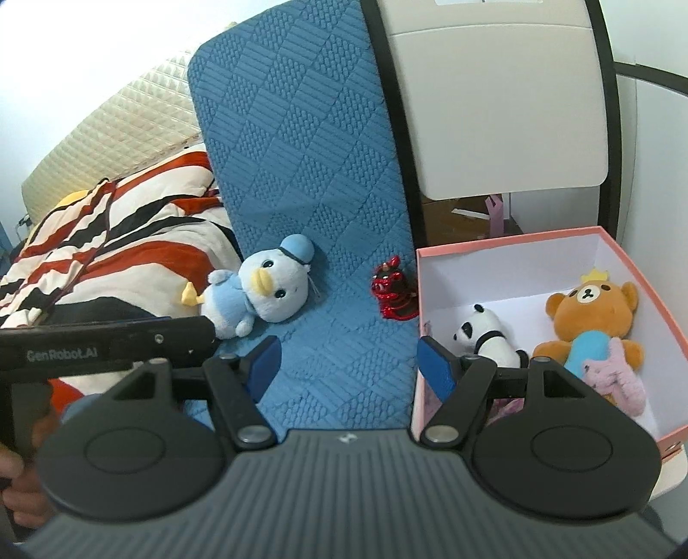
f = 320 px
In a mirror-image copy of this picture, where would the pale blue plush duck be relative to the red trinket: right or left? right
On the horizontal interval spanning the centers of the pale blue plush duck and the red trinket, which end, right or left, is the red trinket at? right
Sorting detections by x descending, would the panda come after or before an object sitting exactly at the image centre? before
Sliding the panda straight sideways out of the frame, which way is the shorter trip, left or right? right
